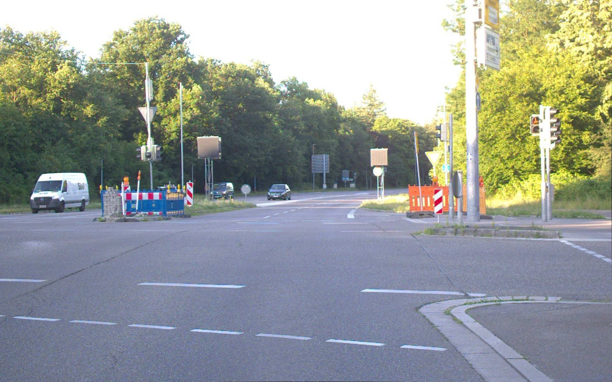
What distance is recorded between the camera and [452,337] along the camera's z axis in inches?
391

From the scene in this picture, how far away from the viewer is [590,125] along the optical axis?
207ft

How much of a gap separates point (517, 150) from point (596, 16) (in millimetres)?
10424

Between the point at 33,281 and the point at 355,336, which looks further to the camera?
the point at 33,281

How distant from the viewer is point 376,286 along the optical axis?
13824 millimetres

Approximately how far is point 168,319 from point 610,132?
56.6 metres

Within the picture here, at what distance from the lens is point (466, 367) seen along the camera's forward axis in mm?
8417

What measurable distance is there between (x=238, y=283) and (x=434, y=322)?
4.20 m

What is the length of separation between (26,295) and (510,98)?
51018 mm

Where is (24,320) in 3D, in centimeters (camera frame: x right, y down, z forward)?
(-284, 135, 1110)

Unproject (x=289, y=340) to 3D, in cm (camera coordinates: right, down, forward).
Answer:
(-12, 134, 962)

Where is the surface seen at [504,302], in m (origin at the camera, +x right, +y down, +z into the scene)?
(2.26, 1.29, 12.31)

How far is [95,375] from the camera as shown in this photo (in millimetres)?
8146

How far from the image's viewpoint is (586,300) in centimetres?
1239

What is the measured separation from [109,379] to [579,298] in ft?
21.1

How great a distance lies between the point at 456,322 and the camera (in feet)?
35.6

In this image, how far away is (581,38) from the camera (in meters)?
67.0

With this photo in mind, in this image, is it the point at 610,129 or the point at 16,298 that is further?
the point at 610,129

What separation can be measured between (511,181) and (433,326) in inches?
2157

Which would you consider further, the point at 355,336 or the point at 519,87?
the point at 519,87

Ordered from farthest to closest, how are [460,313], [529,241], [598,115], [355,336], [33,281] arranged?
[598,115], [529,241], [33,281], [460,313], [355,336]

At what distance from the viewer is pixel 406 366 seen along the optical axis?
845cm

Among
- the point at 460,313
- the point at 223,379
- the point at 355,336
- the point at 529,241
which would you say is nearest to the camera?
the point at 223,379
